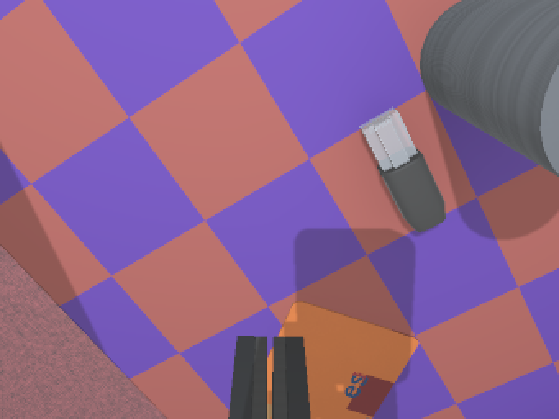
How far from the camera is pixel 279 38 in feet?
0.50

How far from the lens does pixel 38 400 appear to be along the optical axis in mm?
1190

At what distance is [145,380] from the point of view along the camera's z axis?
201mm

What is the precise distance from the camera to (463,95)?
12.4 cm

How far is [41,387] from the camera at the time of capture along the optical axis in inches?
46.26

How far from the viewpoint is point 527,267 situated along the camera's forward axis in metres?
0.18

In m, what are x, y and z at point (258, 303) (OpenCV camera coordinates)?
(-0.008, 0.036, 0.188)

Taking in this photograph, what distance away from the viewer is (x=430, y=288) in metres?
0.19

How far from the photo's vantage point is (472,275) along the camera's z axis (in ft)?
0.61

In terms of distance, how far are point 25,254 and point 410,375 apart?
158 millimetres

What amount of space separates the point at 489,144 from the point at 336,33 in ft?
0.20

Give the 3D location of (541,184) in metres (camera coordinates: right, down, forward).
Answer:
(0.089, -0.008, 0.173)
